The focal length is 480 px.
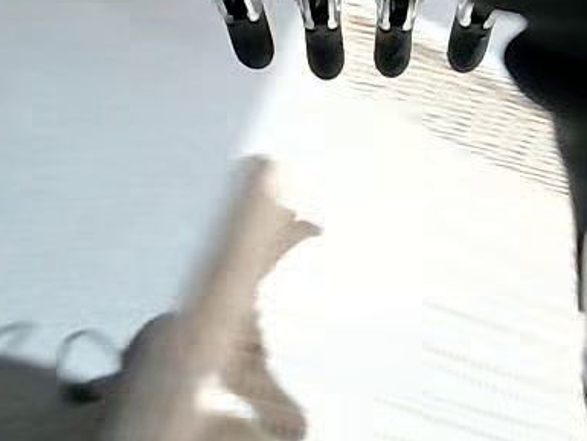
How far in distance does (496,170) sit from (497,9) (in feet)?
0.95

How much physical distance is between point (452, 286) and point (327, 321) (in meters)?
0.08

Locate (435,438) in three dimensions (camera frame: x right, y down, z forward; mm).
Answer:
(77, 118, 257)

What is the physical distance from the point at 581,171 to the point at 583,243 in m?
0.01

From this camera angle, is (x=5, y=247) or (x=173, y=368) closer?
(x=173, y=368)

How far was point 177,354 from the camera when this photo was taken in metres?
0.20

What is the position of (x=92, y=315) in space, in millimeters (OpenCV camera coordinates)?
(-133, 63, 336)

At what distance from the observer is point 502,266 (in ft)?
0.99

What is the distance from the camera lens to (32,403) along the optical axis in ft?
1.03

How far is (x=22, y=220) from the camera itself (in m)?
0.35

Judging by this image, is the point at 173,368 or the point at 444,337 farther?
the point at 444,337

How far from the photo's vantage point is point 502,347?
0.929 feet

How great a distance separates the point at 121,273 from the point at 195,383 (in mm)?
171

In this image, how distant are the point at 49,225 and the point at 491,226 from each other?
0.31m

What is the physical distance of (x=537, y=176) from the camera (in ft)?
1.07

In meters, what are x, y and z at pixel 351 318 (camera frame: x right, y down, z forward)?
(0.033, 0.055, 0.272)

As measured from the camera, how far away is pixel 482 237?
30.9cm

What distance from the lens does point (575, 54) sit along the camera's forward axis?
0.06 meters

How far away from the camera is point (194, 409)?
19.9 centimetres

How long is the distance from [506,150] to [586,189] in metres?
0.28
